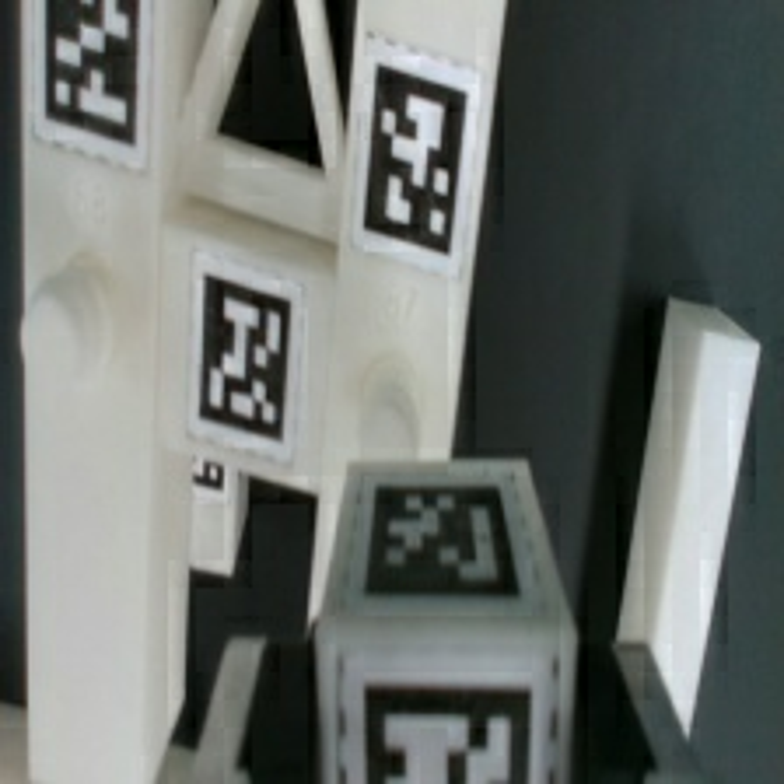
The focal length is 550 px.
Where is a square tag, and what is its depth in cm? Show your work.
Pixel: (246, 341)
Endpoints: (195, 355), (299, 358)
Apparent size = √((299 − 195)² + (358 − 355)²) = 104 px
True size ≈ 2.5 cm
Depth = focal length × true size ÷ apparent size = 550 × 2.5 ÷ 104 = 13.2 cm
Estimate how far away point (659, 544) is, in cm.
22.0
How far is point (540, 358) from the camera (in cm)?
23.1
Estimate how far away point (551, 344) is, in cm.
23.0
